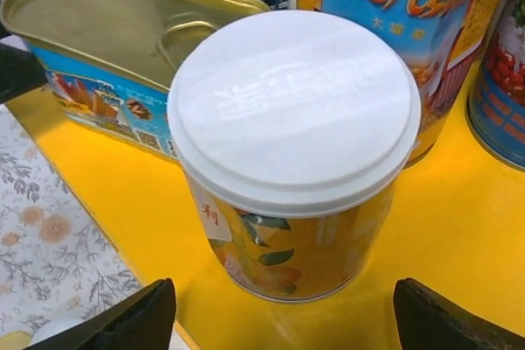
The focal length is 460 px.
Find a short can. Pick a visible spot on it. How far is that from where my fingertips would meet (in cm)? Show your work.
Where the fingertips would meet: pixel (285, 287), depth ≈ 14.9 cm
Short can: pixel (295, 107), depth ≈ 11.3 cm
Ahead = object depth − fingertip depth = 11.3 − 14.9 = -3.6 cm
Right of the fingertips ≈ 0.3 cm
Down from the fingertips ≈ -4.9 cm
Straight-line distance = √(ahead² + right² + down²) = √((-3.6)² + 0.3² + (-4.9)²) = 6.1 cm
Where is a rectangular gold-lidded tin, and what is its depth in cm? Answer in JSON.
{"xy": [111, 26], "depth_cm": 16.6}
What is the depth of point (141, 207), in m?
0.186
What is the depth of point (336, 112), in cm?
11.2
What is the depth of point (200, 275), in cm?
17.1
